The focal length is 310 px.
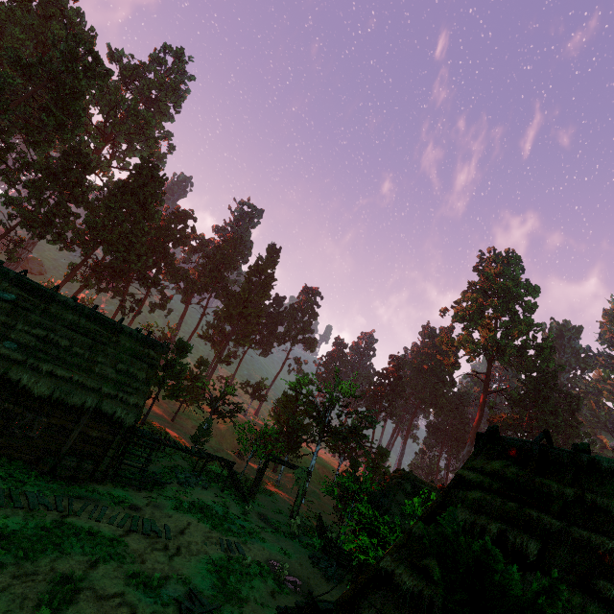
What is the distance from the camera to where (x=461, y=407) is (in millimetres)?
63688

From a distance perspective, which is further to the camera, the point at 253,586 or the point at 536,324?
the point at 536,324

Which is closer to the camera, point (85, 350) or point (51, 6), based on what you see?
point (85, 350)

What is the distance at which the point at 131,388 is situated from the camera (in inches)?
703

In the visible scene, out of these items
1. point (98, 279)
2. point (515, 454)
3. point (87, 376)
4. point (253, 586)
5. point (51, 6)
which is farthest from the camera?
point (51, 6)

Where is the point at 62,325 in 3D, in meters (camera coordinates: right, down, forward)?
(-13.97, 1.07, 17.56)

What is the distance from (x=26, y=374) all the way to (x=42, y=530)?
295 inches

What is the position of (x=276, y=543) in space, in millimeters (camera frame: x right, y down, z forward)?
(-1724, 13493, 17516)

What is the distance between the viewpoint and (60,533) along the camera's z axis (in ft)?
32.7

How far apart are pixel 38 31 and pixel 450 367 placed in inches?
3334

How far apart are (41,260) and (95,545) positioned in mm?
75301

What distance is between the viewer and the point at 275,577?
13.3m

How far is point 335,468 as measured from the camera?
169ft

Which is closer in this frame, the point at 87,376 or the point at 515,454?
the point at 515,454

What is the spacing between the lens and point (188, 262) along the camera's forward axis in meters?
69.4

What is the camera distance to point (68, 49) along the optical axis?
3669 centimetres

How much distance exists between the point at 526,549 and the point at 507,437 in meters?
3.76

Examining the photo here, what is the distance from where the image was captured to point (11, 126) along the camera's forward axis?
3744 centimetres

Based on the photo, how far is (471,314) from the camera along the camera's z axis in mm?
62375

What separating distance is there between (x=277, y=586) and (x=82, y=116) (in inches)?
1913

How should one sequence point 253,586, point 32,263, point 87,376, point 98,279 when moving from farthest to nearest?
point 32,263
point 98,279
point 87,376
point 253,586

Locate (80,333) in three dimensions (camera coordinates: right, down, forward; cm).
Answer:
(-1327, 154, 1795)

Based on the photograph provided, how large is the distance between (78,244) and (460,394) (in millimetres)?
73057
